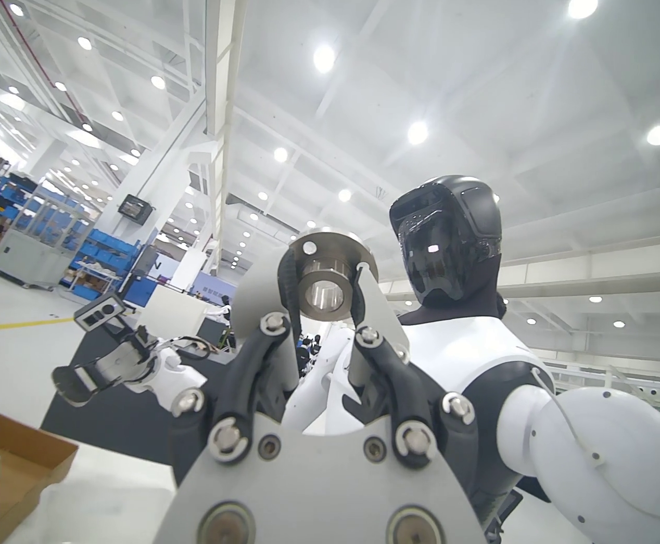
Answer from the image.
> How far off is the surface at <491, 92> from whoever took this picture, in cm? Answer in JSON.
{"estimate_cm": 325.0}
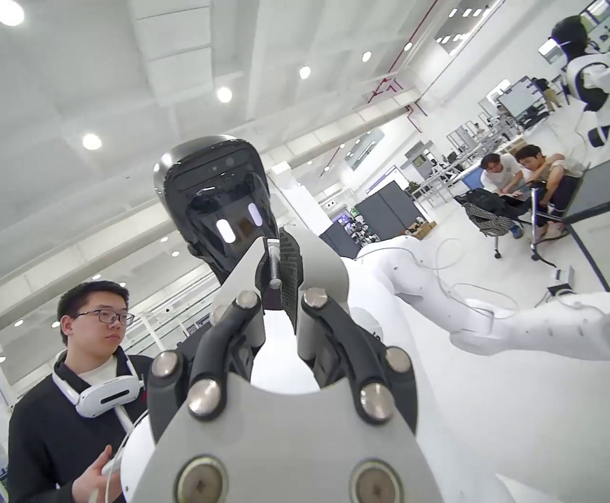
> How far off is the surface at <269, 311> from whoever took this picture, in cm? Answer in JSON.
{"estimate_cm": 32.3}
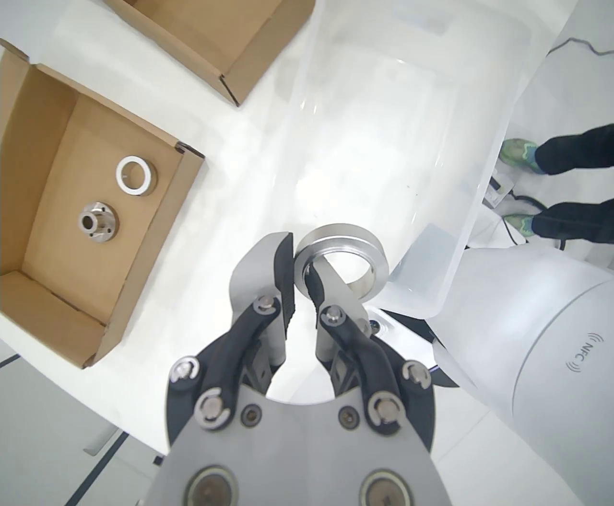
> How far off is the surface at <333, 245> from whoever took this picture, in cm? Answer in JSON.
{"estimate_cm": 12.0}
